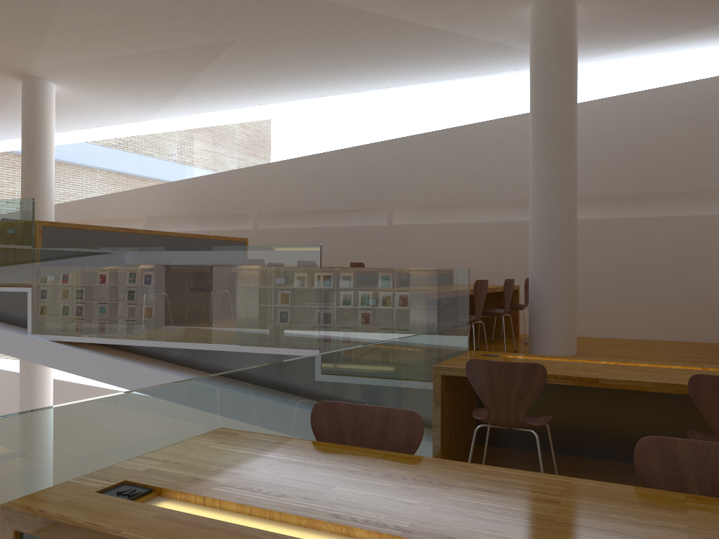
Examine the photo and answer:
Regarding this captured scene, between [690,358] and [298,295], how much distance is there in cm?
353

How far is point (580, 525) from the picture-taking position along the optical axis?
1.26m

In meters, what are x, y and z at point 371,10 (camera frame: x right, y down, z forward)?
(0.12, -2.61, 6.27)

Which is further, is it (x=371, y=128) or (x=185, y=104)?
(x=185, y=104)

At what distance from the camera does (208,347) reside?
4.88m

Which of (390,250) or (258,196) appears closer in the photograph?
(390,250)

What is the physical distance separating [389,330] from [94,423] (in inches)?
111

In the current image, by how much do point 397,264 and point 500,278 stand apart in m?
1.40

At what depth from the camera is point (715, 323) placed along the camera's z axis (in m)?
6.70

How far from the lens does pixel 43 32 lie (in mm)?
7232

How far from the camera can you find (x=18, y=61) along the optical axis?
8239 mm

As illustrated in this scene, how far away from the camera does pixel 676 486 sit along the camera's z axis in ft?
5.17

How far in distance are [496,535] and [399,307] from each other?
310 centimetres

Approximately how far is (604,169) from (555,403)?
4.22 meters

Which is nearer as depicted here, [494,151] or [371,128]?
[494,151]

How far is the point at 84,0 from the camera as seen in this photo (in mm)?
6350

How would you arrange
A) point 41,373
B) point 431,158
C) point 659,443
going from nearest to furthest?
point 659,443 → point 431,158 → point 41,373

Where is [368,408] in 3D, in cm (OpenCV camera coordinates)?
(3, 44, 197)

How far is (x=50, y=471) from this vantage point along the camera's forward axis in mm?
1565

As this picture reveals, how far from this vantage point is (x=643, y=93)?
7022mm

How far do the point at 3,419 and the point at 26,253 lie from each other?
4.68 metres

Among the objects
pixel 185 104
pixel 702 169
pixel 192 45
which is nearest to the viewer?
pixel 702 169

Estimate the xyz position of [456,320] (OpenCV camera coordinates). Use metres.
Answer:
(0.64, 0.34, 4.16)
